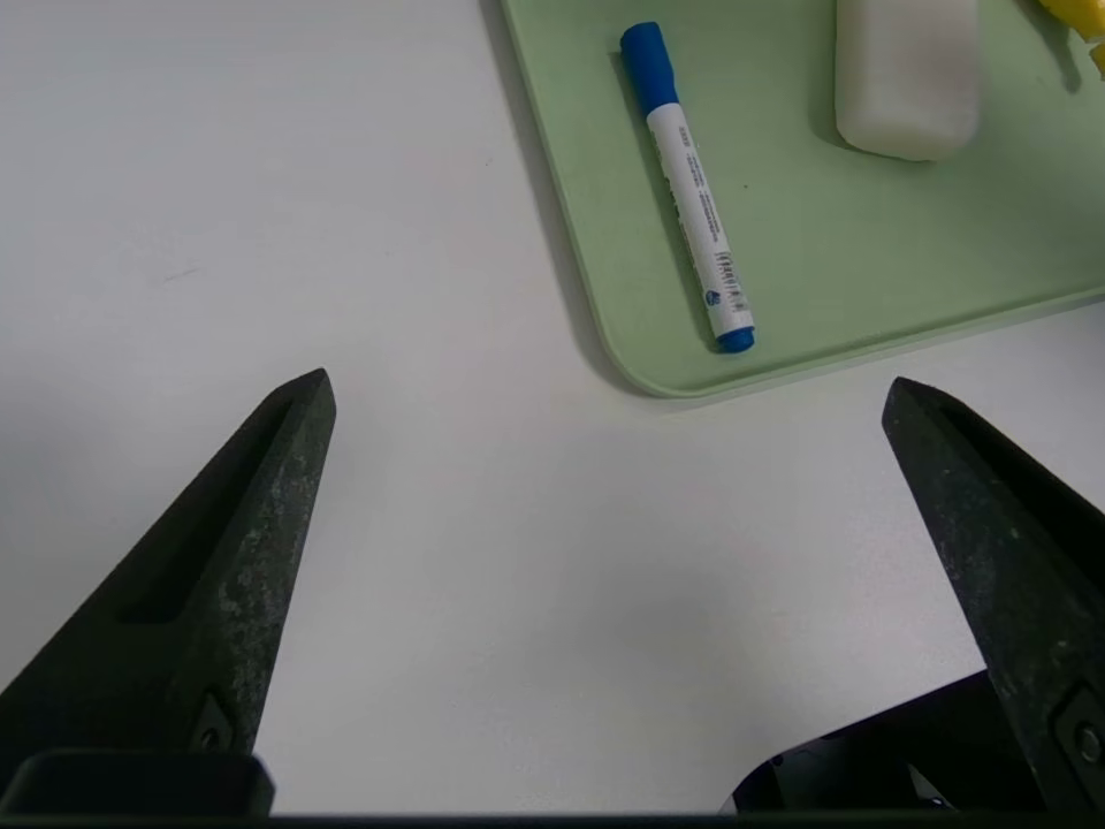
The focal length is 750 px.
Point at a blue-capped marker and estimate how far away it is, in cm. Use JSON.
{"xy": [690, 191], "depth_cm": 30.4}
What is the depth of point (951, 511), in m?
0.105
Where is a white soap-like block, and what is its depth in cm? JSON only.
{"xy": [905, 77], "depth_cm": 32.1}
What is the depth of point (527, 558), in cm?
28.1
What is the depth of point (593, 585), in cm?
28.4
